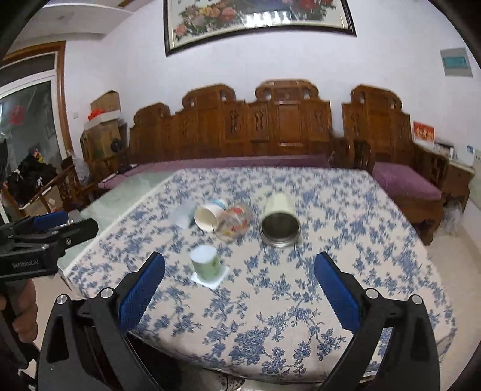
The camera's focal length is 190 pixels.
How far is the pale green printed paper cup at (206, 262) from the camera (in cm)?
33.9
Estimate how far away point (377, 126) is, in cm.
111.8
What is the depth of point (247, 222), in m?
0.471
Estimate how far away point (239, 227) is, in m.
0.449
